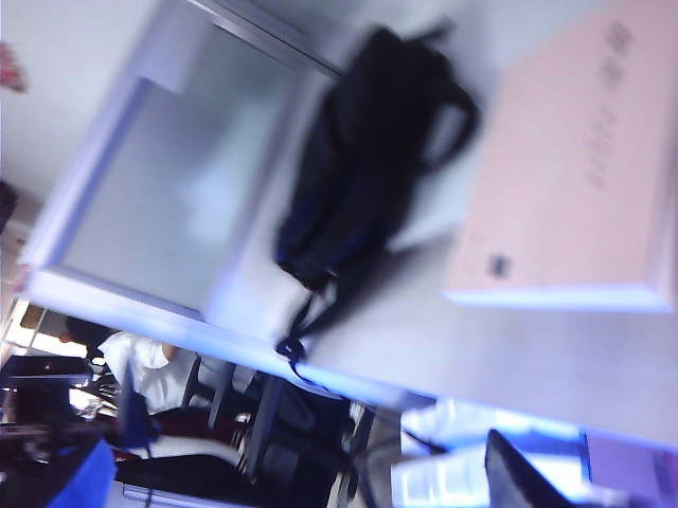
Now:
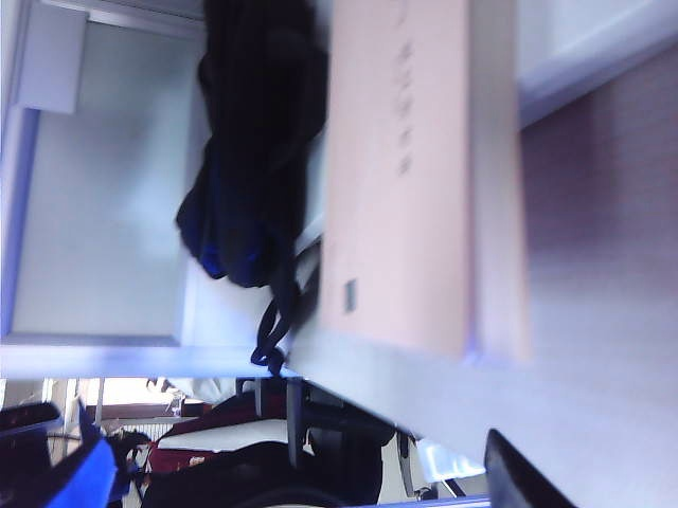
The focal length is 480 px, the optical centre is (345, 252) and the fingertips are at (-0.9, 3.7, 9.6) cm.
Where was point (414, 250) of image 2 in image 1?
[596, 228]
